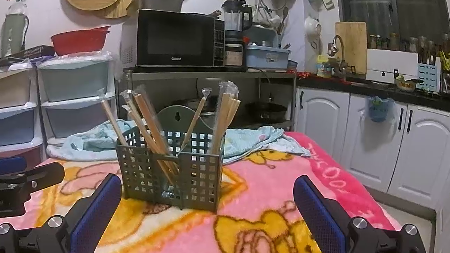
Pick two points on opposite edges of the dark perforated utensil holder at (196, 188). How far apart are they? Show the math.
Real span ≈ 17.5 cm
Opposite edges: (164, 203), (175, 106)
Span in the image = √((175 − 164)² + (203 − 106)²) = 98 px
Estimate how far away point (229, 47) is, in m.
1.127
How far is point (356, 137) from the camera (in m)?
1.119
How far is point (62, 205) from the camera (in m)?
0.303
